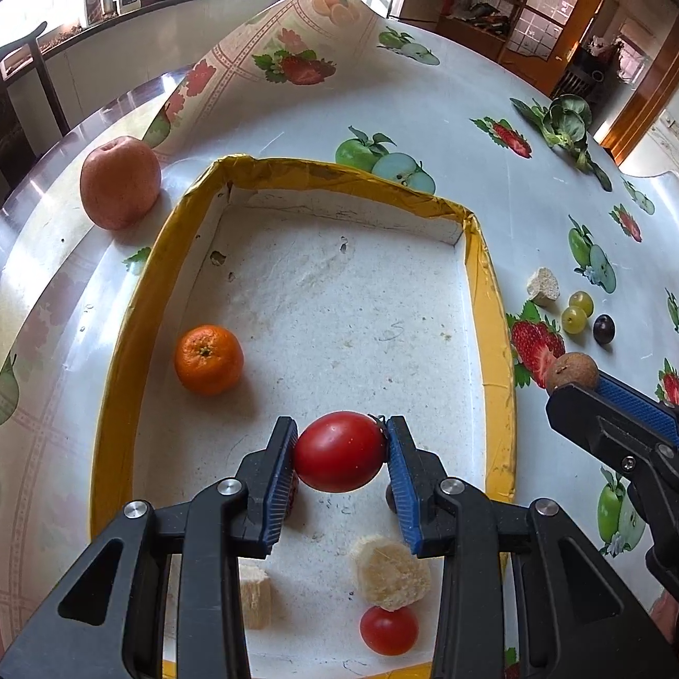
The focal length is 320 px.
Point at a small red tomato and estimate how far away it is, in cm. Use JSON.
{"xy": [339, 451], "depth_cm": 10.1}
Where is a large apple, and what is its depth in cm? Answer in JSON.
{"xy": [121, 173], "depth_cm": 16.3}
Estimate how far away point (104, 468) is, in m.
0.102
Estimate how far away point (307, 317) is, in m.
0.191
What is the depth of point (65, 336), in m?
0.161
